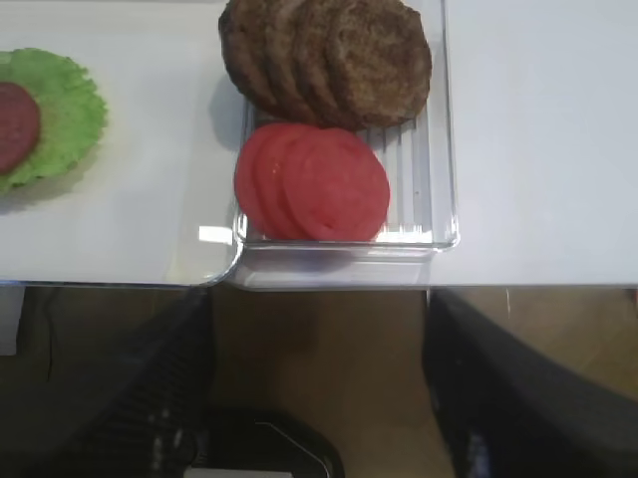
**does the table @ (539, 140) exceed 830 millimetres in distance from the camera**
nope

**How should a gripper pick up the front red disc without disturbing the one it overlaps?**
Grip it gently by the edges and lift slowly.

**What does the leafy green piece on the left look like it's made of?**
It looks like lettuce, though it could be a soft imitation of it.

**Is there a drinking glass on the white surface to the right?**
No, that surface is empty.

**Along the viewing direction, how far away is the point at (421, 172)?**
Maybe 343 millimetres.

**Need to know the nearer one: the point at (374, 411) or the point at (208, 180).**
The nearer one is the point at (208, 180).

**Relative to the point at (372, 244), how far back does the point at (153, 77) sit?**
Looks like 59 millimetres.

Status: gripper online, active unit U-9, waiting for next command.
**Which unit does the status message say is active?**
The active unit is U-9.

